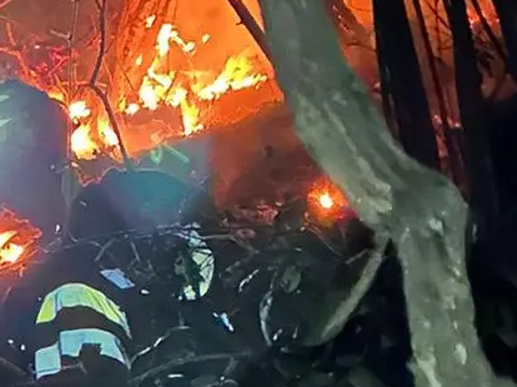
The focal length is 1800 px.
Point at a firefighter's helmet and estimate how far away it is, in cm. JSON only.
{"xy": [6, 147], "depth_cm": 369.9}
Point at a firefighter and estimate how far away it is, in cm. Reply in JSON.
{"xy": [75, 230], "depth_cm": 359.4}
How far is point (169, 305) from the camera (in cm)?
314.5
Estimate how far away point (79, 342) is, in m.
3.075
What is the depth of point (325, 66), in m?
1.947
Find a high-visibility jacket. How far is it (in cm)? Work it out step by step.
Position in the image: (104, 298)
Edge pixels: (13, 340), (209, 250)
Size in pixels = sqrt((209 - 13)^2 + (340 - 250)^2) = 216 px
True size ≈ 38.2 cm
Distance from the camera = focal length * true size / size in pixels = 1800 * 38.2 / 216 = 318.3 cm
